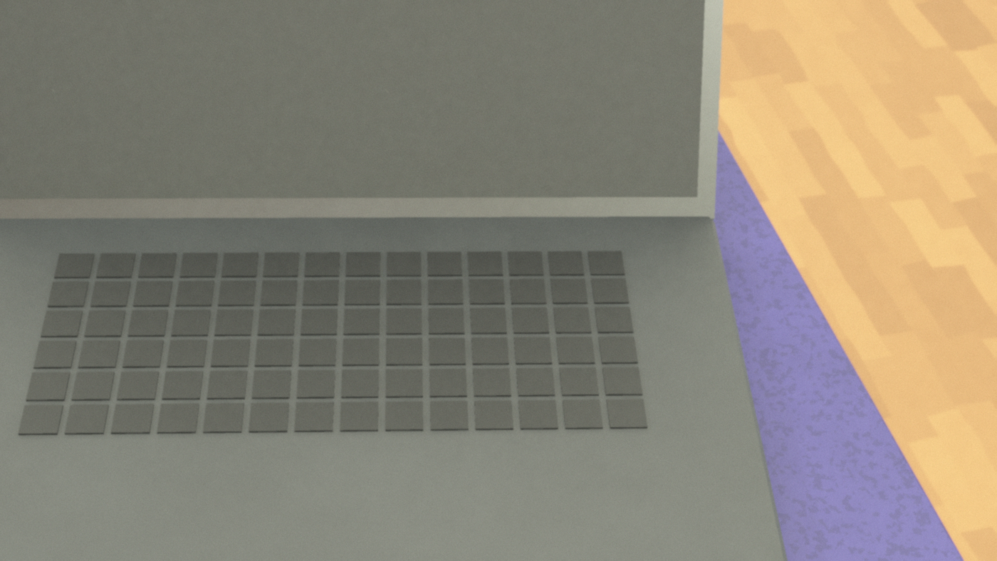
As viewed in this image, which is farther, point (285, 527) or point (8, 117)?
point (8, 117)

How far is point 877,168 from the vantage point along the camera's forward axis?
2.246m

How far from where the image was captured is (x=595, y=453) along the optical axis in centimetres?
67.0

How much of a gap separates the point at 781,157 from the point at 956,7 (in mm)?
512

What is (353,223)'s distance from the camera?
30.34 inches

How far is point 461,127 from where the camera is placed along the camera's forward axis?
765 millimetres

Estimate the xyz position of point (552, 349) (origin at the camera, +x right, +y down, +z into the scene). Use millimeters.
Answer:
(24, 31, 713)

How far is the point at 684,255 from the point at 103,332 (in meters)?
0.270

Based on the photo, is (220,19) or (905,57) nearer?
(220,19)

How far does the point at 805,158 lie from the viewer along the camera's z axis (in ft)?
7.403

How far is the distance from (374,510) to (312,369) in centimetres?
8.3

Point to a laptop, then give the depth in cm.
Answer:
(369, 285), 73.8 cm

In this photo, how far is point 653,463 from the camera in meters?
0.667

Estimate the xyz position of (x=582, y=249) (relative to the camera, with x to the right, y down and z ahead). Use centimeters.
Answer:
(4.0, -1.5, 76.2)

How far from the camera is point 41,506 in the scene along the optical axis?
2.100ft

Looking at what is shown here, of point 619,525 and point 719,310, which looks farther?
point 719,310

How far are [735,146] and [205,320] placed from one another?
163.5cm

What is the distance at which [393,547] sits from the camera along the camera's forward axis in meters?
0.631
